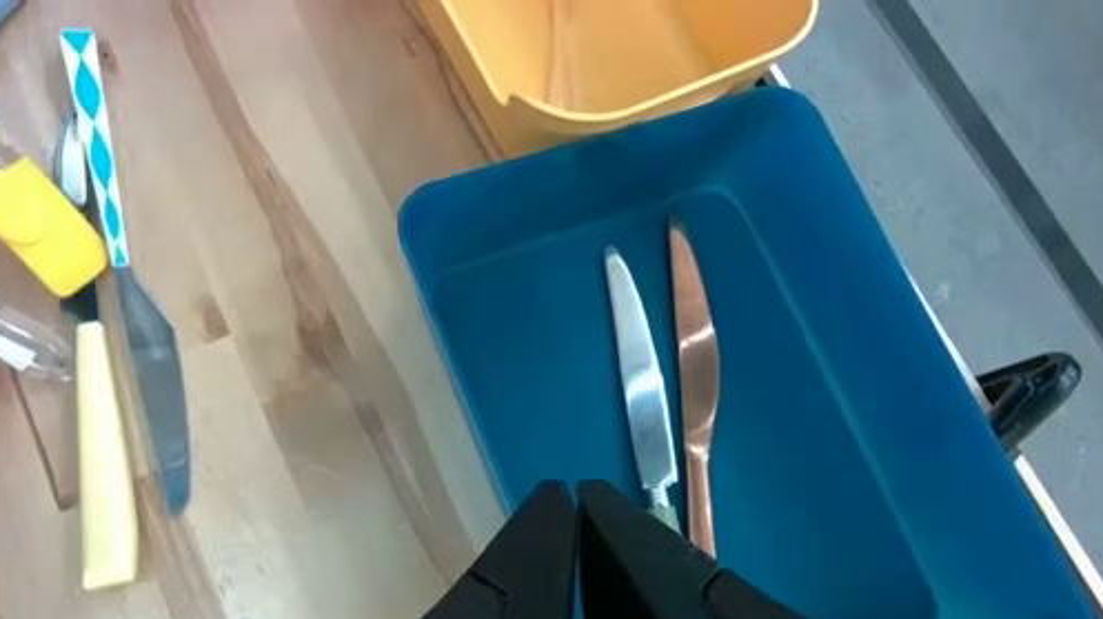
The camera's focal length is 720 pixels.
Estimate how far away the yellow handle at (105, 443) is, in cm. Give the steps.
Physical span ≈ 10.8 cm
Edges: (101, 324), (111, 583)
Span in the image = √((111 − 101)² + (583 − 324)²) = 259 px
Depth = focal length × physical span ÷ span in the image = 720 × 10.8 ÷ 259 = 30.0 cm
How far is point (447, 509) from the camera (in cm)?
30.4
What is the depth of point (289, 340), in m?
0.315
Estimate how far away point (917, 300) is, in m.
0.284
